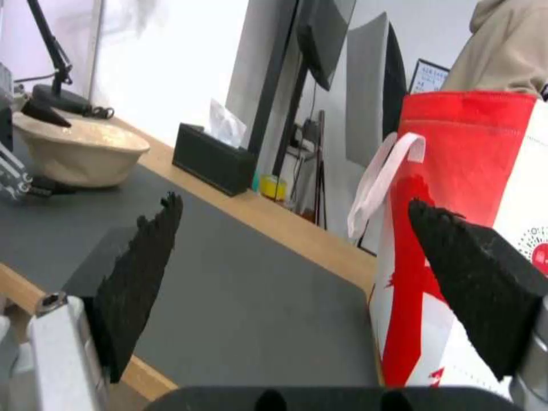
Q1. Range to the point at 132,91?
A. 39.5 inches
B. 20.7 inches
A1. A

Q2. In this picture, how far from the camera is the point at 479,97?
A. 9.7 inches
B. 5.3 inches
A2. A

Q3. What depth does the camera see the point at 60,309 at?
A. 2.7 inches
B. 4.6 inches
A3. A

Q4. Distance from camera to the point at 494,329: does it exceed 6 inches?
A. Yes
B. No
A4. B

